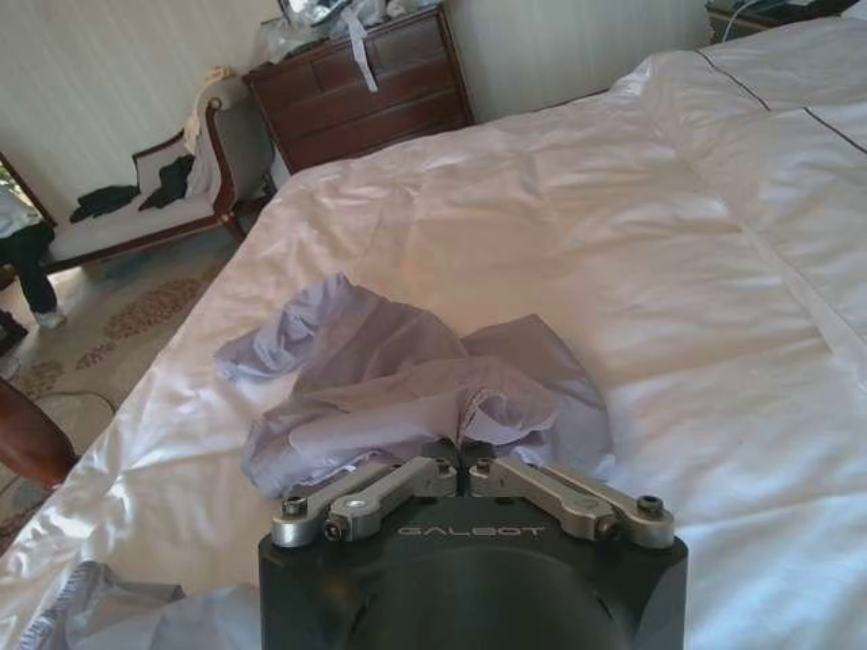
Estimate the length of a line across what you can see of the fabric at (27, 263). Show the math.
Actual size ≈ 47.8 cm
Edges: (26, 228), (29, 305)
Size in pixels = √((29 − 26)² + (305 − 228)²) = 77 px
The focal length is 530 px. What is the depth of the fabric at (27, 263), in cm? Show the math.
Depth = focal length × actual size / size in pixels = 530 × 47.8 / 77 = 329.0 cm
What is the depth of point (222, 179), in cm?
302.0
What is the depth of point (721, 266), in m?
0.69
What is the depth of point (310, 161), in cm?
315.4
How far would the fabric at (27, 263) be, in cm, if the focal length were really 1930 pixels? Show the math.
Depth = focal length × actual size / size in pixels = 1930 × 47.8 / 77 = 1198.1 cm
